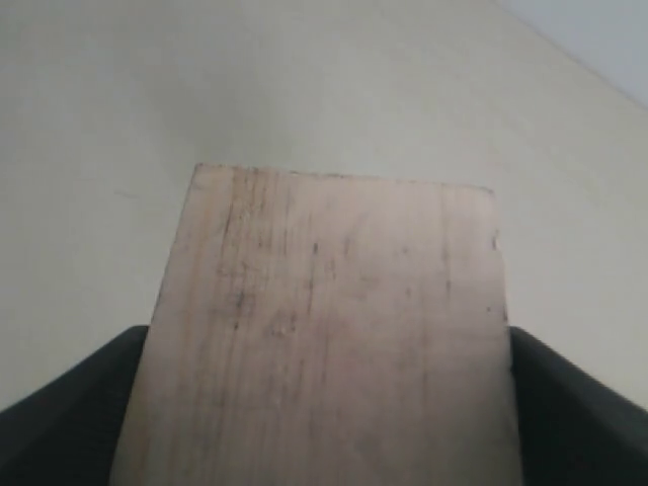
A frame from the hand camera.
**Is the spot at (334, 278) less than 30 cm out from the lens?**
yes

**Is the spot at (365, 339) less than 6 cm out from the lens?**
no

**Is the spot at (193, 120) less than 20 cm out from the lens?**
no

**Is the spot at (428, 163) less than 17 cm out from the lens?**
no

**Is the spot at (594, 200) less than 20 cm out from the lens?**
no

